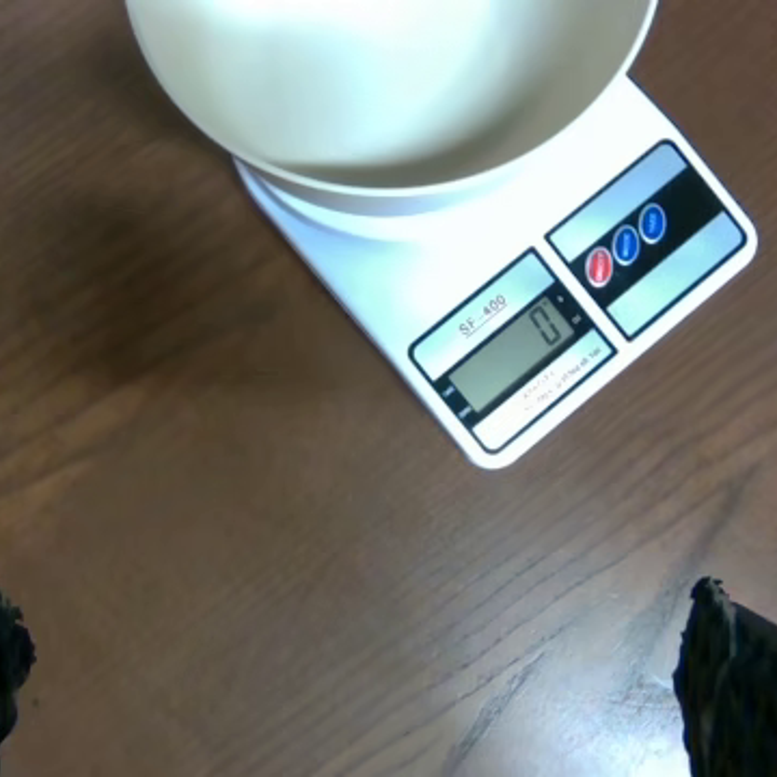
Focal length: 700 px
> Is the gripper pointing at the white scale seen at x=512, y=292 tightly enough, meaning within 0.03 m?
no
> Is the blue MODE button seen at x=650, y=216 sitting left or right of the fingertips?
right
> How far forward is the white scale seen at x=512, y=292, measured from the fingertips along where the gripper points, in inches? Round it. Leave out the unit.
8
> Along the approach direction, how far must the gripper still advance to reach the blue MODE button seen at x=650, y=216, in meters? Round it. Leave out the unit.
0.22
